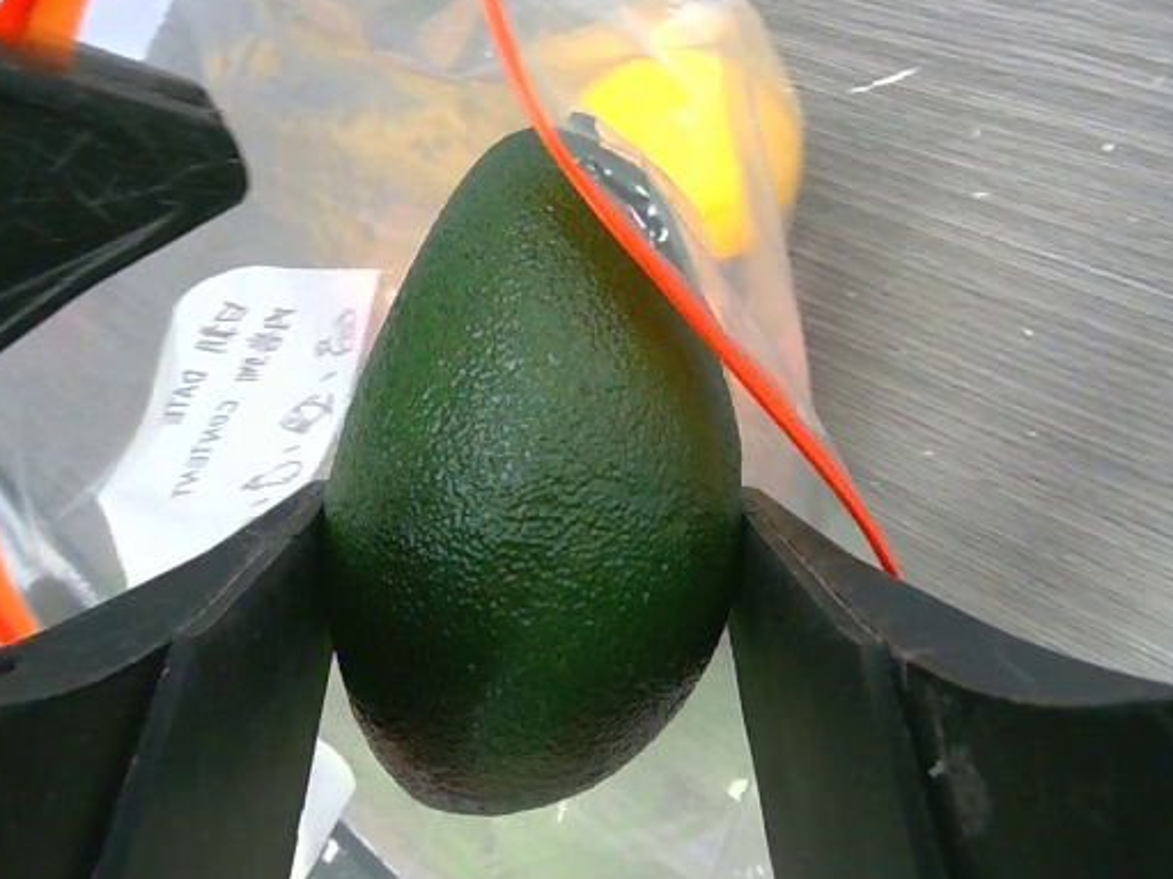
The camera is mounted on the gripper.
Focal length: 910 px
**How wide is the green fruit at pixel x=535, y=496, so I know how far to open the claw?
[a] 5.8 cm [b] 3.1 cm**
[a]

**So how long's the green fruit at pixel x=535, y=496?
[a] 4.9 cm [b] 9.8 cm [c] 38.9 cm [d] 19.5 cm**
[b]

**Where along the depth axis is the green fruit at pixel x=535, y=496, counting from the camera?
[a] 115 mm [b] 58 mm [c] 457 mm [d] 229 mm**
[a]

